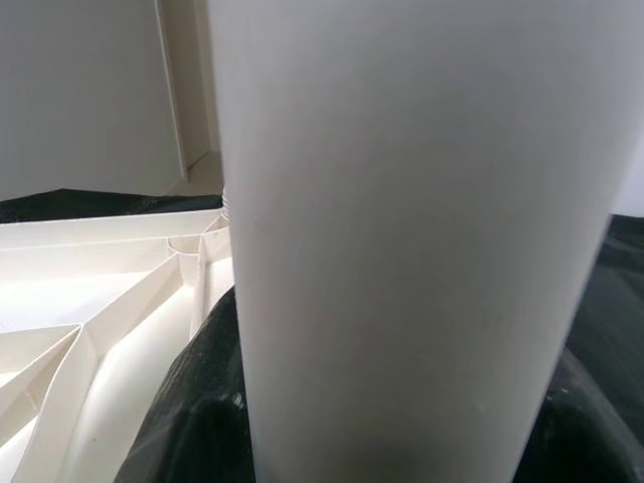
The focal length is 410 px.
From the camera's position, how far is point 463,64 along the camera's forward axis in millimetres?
43

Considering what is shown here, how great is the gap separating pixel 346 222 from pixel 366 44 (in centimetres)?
2.0

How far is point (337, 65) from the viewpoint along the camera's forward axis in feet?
0.147

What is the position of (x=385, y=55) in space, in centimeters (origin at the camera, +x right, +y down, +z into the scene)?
(0.7, -1.9, 4.4)

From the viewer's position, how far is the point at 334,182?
0.049m

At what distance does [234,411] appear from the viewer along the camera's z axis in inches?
2.29

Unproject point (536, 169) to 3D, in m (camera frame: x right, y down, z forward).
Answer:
(0.025, -0.008, 0.048)

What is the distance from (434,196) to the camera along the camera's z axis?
0.048 meters

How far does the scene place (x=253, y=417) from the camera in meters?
0.060

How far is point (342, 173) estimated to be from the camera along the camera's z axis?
0.048m

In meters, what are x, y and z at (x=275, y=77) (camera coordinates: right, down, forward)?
(-0.006, -0.019, 0.047)

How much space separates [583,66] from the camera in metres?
0.045

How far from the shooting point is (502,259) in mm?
51

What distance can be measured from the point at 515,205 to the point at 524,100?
0.012 metres

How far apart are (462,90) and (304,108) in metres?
0.018
